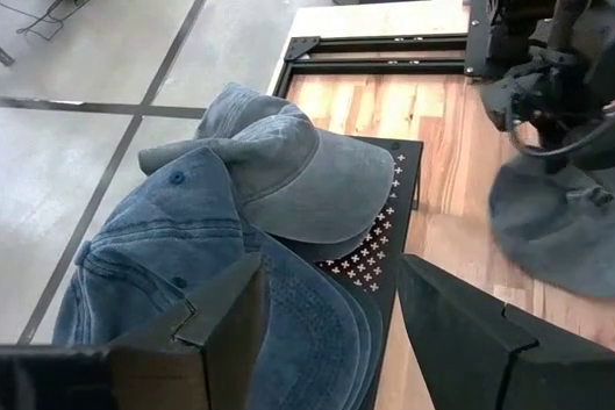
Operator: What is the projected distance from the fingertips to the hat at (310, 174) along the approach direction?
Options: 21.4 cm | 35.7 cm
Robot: 21.4 cm
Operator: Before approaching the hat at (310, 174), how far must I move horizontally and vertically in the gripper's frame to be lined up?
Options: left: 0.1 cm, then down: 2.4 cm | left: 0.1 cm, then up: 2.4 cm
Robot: left: 0.1 cm, then down: 2.4 cm
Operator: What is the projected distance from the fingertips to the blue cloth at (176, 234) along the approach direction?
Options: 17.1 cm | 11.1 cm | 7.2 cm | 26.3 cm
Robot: 11.1 cm
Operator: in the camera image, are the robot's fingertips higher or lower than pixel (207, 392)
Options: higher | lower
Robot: higher
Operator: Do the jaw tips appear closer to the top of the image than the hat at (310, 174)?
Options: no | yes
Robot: no
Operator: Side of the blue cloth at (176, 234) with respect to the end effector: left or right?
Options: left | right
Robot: left
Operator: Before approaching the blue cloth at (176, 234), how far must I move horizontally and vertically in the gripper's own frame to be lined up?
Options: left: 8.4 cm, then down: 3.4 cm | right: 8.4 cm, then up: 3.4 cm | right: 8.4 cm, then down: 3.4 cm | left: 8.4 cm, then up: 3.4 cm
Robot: left: 8.4 cm, then down: 3.4 cm
